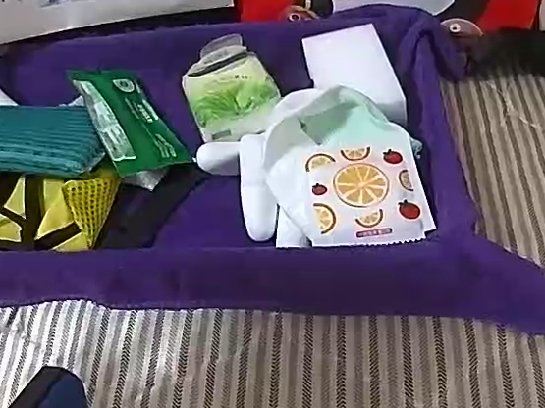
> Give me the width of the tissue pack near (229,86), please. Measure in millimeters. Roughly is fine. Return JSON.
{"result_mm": 56}
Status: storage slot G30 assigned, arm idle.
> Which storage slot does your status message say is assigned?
Slot G30
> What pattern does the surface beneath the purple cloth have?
It has light and dark stripes.
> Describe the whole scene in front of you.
A purple cloth with raised edges lies on a striped surface and holds an assortment of items. On the right are a white packet printed with fruit, a white glove-like item and a white block, with a pale green pack near the middle. On the left are a dark green packet, a teal textured item and something yellow and black.
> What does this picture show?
It shows several packets, a white block and other small soft items gathered on a purple cloth over a striped surface.
